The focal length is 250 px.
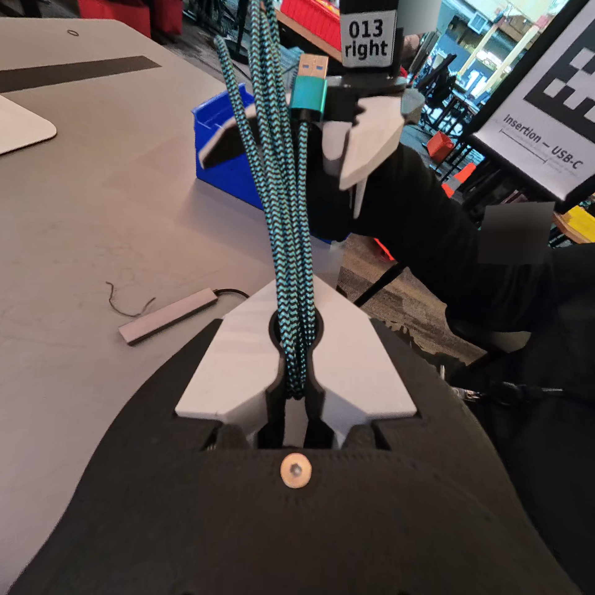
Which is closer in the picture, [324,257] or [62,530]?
[62,530]

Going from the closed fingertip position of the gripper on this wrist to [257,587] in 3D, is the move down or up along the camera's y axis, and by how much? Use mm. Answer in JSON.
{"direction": "down", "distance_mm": 58}

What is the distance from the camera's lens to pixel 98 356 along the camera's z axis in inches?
9.25

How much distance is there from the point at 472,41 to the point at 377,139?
23.620 feet

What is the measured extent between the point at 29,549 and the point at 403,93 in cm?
38.4

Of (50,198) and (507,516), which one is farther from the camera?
(50,198)

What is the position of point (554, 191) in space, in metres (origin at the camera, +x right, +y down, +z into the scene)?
(0.461, -0.189, 0.448)

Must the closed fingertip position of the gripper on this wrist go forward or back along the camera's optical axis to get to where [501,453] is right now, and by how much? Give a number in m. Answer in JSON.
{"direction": "forward", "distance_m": 0.114}

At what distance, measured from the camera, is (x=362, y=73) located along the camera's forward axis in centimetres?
19.8

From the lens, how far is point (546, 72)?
1.360ft

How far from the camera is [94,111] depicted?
16.59 inches

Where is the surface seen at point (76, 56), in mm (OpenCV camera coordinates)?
(-434, -473, 489)

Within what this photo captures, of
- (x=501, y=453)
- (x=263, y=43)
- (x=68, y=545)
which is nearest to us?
(x=68, y=545)

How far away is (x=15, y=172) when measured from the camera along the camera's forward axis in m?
0.303

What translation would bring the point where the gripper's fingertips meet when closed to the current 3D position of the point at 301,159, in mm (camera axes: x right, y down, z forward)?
(2, -41, -50)

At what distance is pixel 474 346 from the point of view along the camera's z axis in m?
1.727

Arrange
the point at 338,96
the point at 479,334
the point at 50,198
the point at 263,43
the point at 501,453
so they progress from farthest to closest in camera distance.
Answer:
the point at 479,334 → the point at 50,198 → the point at 501,453 → the point at 338,96 → the point at 263,43

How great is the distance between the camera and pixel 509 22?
4.329 metres

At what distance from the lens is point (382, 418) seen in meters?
0.062

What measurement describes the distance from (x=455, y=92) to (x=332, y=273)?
6319 millimetres

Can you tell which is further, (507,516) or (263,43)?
(263,43)

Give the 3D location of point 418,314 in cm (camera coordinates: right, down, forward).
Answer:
(80.7, 11.5, 166.8)

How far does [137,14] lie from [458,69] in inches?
217.25

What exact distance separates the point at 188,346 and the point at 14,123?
500 mm

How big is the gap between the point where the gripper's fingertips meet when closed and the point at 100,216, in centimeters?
31.2

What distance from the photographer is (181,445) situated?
0.186ft

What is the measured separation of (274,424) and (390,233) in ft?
0.890
